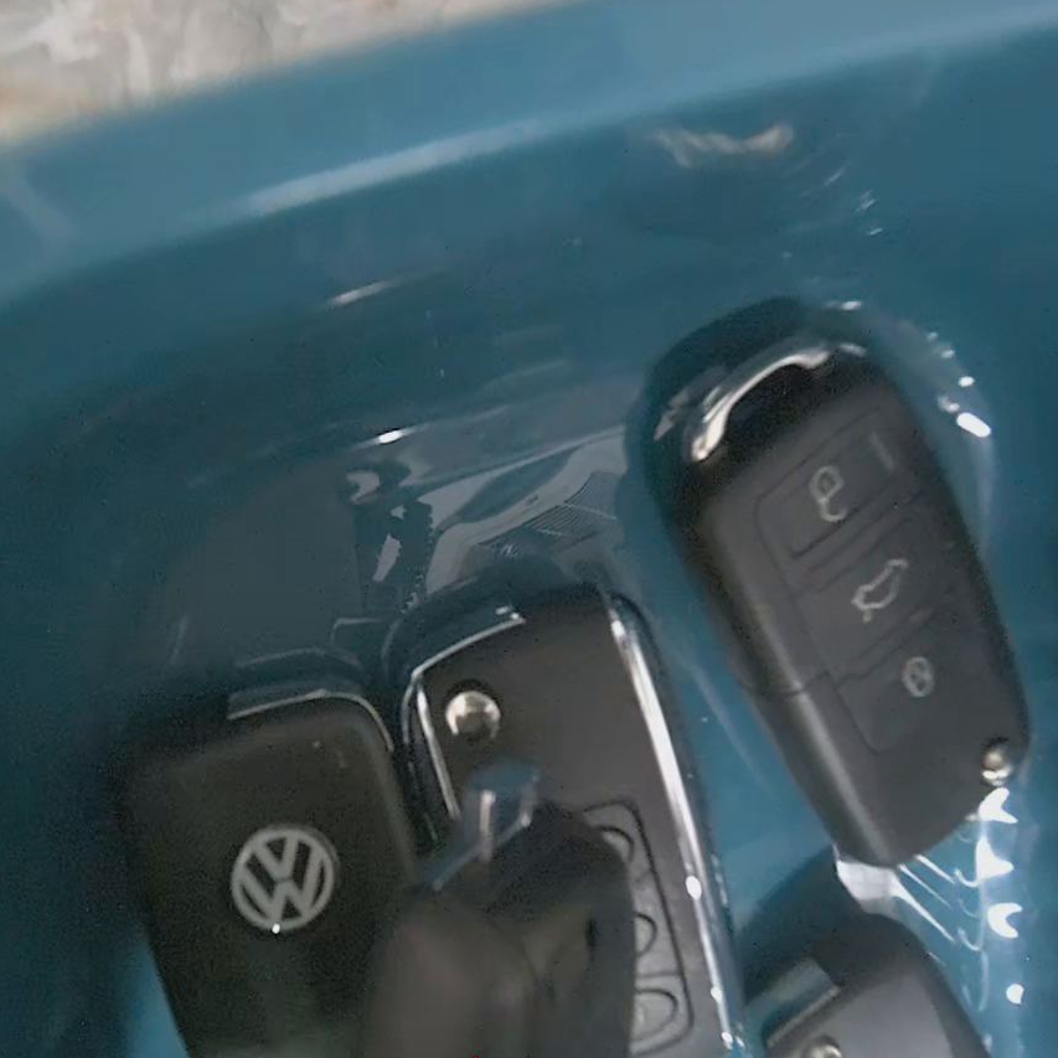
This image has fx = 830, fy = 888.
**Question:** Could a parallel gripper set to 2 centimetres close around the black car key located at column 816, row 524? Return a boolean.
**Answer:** false

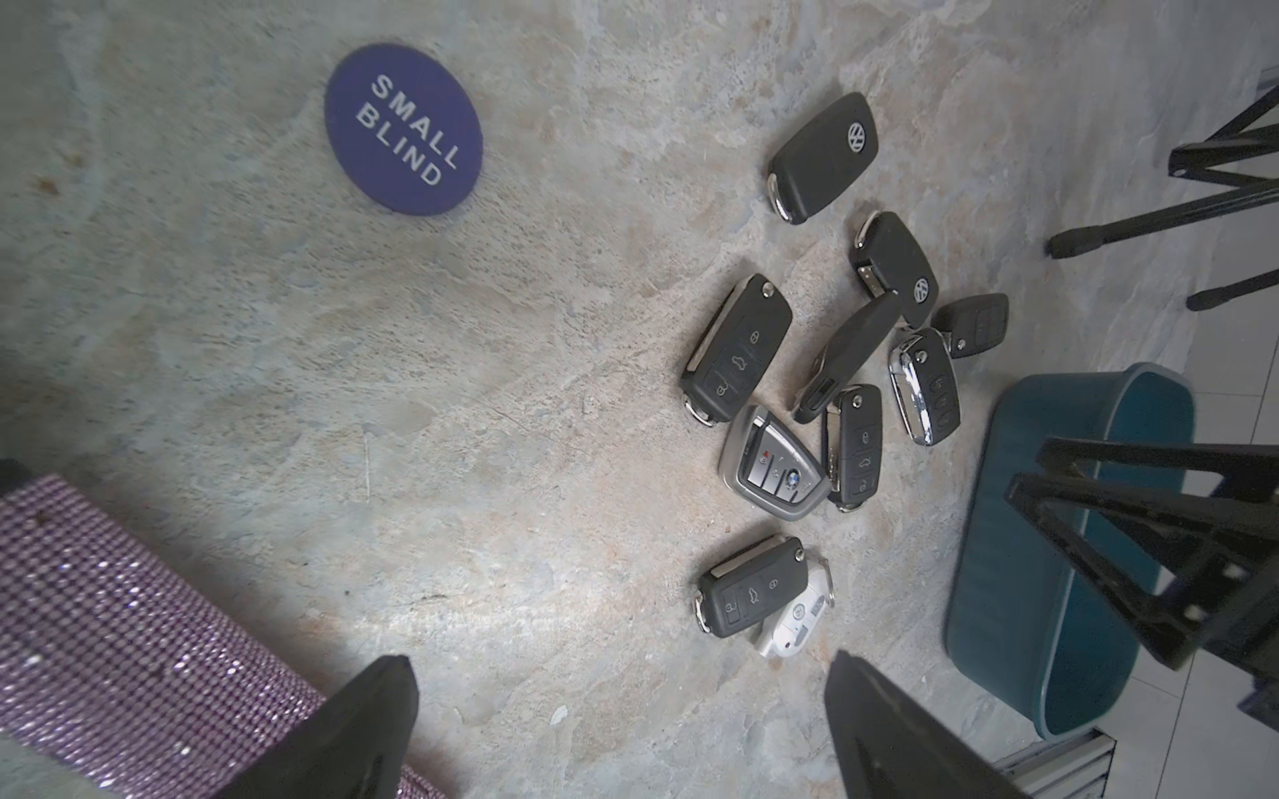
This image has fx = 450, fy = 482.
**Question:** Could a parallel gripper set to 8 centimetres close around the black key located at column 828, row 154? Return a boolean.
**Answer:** true

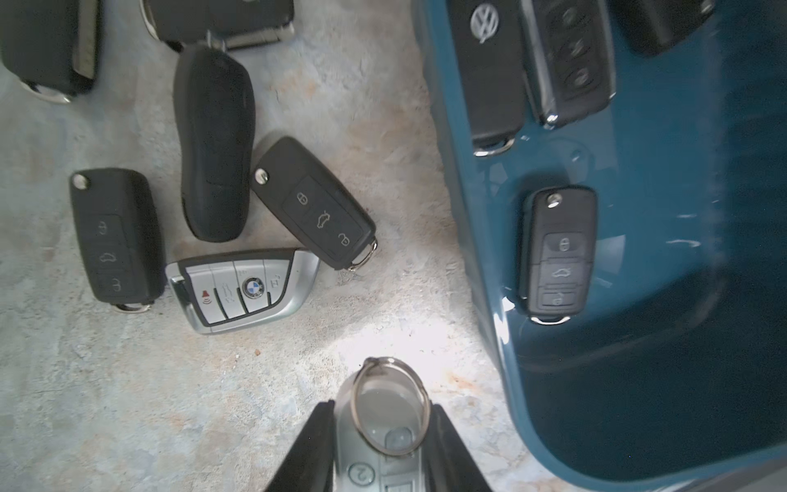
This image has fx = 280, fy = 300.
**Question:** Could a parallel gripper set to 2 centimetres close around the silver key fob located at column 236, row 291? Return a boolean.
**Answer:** false

